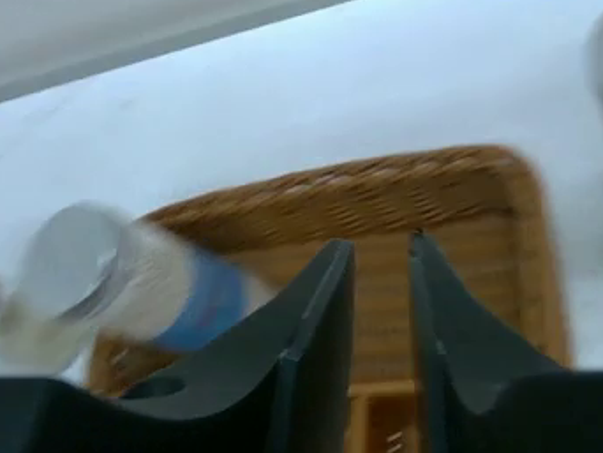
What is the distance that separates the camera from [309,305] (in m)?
0.105

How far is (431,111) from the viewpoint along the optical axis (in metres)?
0.471

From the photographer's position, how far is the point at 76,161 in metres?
0.652

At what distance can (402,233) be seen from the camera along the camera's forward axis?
1.434ft

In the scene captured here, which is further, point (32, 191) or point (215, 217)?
point (32, 191)

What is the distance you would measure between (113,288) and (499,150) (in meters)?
0.207

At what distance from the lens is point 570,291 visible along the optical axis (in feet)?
1.237

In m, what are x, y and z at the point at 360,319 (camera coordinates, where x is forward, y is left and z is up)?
(0.432, -0.037, -0.057)

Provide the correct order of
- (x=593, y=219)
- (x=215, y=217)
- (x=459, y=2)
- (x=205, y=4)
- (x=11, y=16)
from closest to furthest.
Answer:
1. (x=593, y=219)
2. (x=215, y=217)
3. (x=459, y=2)
4. (x=205, y=4)
5. (x=11, y=16)

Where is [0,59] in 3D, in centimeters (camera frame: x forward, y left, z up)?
(75.2, 30.8, 17.5)

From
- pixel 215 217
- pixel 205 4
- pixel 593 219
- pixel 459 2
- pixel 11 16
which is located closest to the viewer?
pixel 593 219

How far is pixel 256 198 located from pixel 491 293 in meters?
0.156

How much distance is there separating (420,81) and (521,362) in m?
0.427

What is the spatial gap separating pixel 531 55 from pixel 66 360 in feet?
1.328

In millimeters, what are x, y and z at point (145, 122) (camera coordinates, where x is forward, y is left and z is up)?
(624, 134, 92)

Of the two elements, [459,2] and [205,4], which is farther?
[205,4]

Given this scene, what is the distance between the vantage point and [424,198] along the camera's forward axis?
408 millimetres

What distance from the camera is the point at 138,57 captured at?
673 millimetres

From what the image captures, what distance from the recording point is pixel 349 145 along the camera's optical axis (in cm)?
49.7

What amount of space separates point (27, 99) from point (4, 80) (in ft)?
0.220

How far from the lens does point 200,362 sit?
0.088 metres

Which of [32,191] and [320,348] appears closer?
[320,348]

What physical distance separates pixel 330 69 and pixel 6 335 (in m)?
0.297
